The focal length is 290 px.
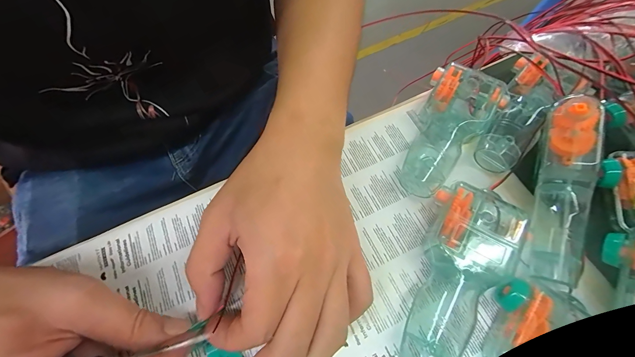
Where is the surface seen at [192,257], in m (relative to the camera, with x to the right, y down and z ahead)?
(-0.074, 0.047, 0.170)

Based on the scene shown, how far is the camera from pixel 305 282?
144 millimetres

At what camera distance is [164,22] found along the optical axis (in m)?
0.319

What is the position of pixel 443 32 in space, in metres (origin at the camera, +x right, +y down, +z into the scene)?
(0.581, -0.674, 1.334)

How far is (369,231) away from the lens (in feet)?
0.690

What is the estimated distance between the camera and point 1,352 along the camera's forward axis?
0.116 metres

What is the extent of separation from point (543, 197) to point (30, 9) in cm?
43.5

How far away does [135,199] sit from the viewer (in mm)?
316

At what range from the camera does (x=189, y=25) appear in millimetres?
325

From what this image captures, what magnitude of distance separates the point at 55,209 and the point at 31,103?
0.359 ft

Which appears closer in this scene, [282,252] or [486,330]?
[282,252]

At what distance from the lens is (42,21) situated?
252 mm

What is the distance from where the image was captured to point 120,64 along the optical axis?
21.9 cm

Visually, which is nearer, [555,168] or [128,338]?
[128,338]

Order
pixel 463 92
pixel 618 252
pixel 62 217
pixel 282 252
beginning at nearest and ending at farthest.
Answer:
pixel 282 252 < pixel 618 252 < pixel 463 92 < pixel 62 217

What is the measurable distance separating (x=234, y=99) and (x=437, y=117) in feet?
0.774

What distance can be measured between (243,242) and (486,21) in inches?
53.20

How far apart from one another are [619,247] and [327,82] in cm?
21.3

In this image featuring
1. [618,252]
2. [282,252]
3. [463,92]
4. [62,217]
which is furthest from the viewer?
[62,217]

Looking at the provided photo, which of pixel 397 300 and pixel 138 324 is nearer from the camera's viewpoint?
pixel 138 324

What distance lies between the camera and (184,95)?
339mm

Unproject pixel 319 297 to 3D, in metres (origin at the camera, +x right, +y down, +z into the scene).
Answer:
(0.001, 0.062, 0.151)

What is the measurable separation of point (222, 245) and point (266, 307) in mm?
48
